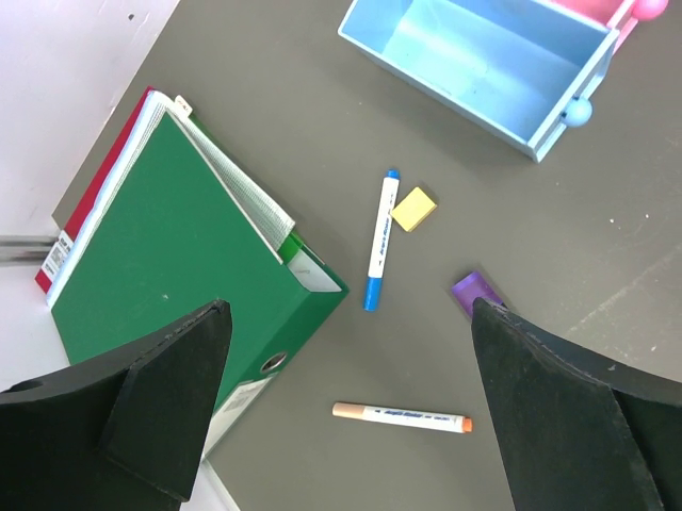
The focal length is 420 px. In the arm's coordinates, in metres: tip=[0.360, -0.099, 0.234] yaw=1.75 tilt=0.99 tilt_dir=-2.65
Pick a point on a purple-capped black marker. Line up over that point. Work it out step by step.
Purple-capped black marker: pixel (472, 286)
Where the gripper would land: (460, 290)
Error right in the image: about 0.009 m
Error up in the image: about 0.003 m
Image right, in the arm's axes = (cos(yaw), sin(yaw)) = (cos(1.75), sin(1.75)) = (-0.178, 0.984)
Image up, in the arm's axes = (-sin(yaw), cos(yaw)) = (-0.984, -0.178)
Move = error right * image right + error up * image up = 0.009 * (-0.178, 0.984) + 0.003 * (-0.984, -0.178) = (-0.005, 0.008) m
New position = tip + move = (0.360, -0.099) + (-0.005, 0.008) = (0.355, -0.091) m
Length of the move = sqrt((-0.005)^2 + 0.008^2) = 0.009 m
Already lined up (within 0.02 m)? 0.009 < 0.02, so yes
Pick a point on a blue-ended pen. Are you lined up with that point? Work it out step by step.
Blue-ended pen: pixel (389, 191)
Where the gripper would land: (460, 290)
Error right in the image: about -0.059 m
Error up in the image: about 0.085 m
Image right, in the arm's axes = (cos(yaw), sin(yaw)) = (cos(1.75), sin(1.75)) = (-0.178, 0.984)
Image up, in the arm's axes = (-sin(yaw), cos(yaw)) = (-0.984, -0.178)
Move = error right * image right + error up * image up = -0.059 * (-0.178, 0.984) + 0.085 * (-0.984, -0.178) = (-0.073, -0.073) m
New position = tip + move = (0.360, -0.099) + (-0.073, -0.073) = (0.287, -0.172) m
Length of the move = sqrt((-0.073)^2 + (-0.073)^2) = 0.103 m
Lined up (within 0.02 m)? 0.103 >= 0.02, so no
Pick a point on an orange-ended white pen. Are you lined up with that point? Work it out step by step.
Orange-ended white pen: pixel (389, 415)
Where the gripper would land: (460, 290)
Error right in the image: about -0.065 m
Error up in the image: about -0.109 m
Image right, in the arm's axes = (cos(yaw), sin(yaw)) = (cos(1.75), sin(1.75)) = (-0.178, 0.984)
Image up, in the arm's axes = (-sin(yaw), cos(yaw)) = (-0.984, -0.178)
Move = error right * image right + error up * image up = -0.065 * (-0.178, 0.984) + (-0.109) * (-0.984, -0.178) = (0.119, -0.045) m
New position = tip + move = (0.360, -0.099) + (0.119, -0.045) = (0.479, -0.144) m
Length of the move = sqrt(0.119^2 + (-0.045)^2) = 0.127 m
Lined up (within 0.02 m)? 0.127 >= 0.02, so no
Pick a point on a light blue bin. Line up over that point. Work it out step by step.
Light blue bin: pixel (515, 64)
Where the gripper would land: (460, 290)
Error right in the image: about 0.044 m
Error up in the image: about 0.174 m
Image right, in the arm's axes = (cos(yaw), sin(yaw)) = (cos(1.75), sin(1.75)) = (-0.178, 0.984)
Image up, in the arm's axes = (-sin(yaw), cos(yaw)) = (-0.984, -0.178)
Move = error right * image right + error up * image up = 0.044 * (-0.178, 0.984) + 0.174 * (-0.984, -0.178) = (-0.179, 0.012) m
New position = tip + move = (0.360, -0.099) + (-0.179, 0.012) = (0.181, -0.087) m
Length of the move = sqrt((-0.179)^2 + 0.012^2) = 0.179 m
Already lined up (within 0.02 m)? 0.179 >= 0.02, so no
